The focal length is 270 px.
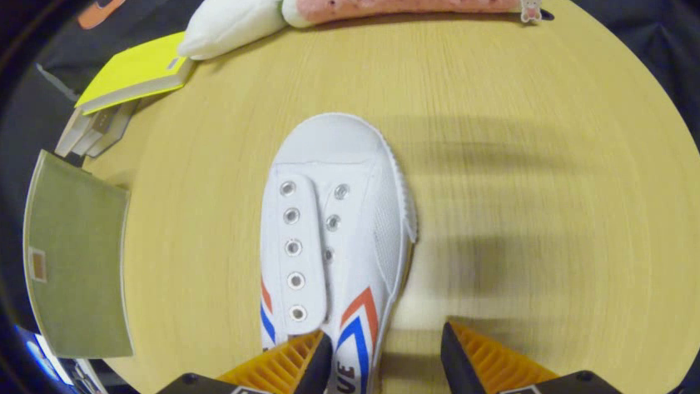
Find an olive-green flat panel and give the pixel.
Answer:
[78, 256]

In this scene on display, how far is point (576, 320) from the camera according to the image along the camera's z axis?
10.9 centimetres

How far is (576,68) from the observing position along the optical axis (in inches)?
6.67

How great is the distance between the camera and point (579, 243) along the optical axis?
0.419 ft

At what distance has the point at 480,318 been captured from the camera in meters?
0.131

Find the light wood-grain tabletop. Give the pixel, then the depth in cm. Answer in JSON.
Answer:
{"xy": [557, 190], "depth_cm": 14.5}

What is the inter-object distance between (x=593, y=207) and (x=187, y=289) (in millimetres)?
341

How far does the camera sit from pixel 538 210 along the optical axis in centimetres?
14.4

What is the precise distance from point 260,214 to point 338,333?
120 mm

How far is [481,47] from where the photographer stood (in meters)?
0.203

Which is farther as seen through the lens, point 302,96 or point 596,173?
point 302,96

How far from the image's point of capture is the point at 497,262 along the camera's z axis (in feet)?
0.462

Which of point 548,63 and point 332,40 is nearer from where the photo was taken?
point 548,63

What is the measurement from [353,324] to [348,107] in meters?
0.183

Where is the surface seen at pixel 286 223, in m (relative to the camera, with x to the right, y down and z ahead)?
(-0.036, 0.016, 0.148)

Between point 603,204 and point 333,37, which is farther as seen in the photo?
point 333,37

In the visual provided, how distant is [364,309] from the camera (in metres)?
0.121

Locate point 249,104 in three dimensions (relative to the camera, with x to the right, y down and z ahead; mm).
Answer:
(-109, -113, 255)

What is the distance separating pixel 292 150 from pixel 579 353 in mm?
255

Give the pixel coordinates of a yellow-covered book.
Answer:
(136, 72)
